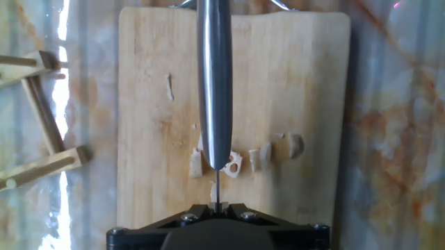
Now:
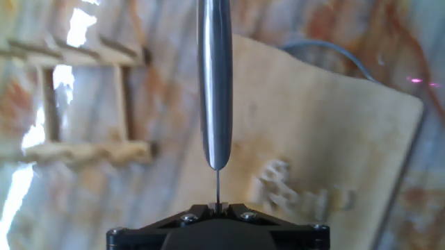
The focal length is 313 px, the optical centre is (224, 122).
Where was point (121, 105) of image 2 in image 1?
[38, 117]
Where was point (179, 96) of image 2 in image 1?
[96, 90]
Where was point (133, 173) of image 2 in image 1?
[75, 185]
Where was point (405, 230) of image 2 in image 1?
[373, 160]
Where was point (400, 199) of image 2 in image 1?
[357, 130]
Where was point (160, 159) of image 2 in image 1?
[95, 160]
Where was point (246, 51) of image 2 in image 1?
[144, 22]
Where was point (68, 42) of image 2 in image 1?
out of view
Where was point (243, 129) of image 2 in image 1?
[167, 104]
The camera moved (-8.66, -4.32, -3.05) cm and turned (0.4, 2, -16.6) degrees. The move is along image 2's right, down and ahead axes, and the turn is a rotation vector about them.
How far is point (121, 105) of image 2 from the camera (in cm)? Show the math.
In image 1: (38, 117)
Lens distortion: small
Without the rotation = (38, 117) rotated by (-0.4, -2, 16.6) degrees = (32, 63)
Parallax in x = 32 - 121 = -89 px
Pixels from centre = 32 - 224 = -192 px
Depth = (focal length · move right - pixels from centre · move ahead) / parallax = (313 · (-8.66) - (-192) · (-3.05)) / (-89) = (-2710.58 - 585.6) / (-89) = -3296.18 / (-89) = 37.0 cm
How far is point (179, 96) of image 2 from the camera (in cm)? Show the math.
In image 1: (96, 90)
Lens distortion: small
Without the rotation = (96, 90) rotated by (-0.4, -2, 16.6) degrees = (98, 54)
Parallax in x = 98 - 179 = -81 px
Pixels from centre = 98 - 224 = -126 px
Depth = (focal length · move right - pixels from centre · move ahead) / parallax = (313 · (-8.66) - (-126) · (-3.05)) / (-81) = (-2710.58 - 384.3) / (-81) = -3094.88 / (-81) = 38.2 cm
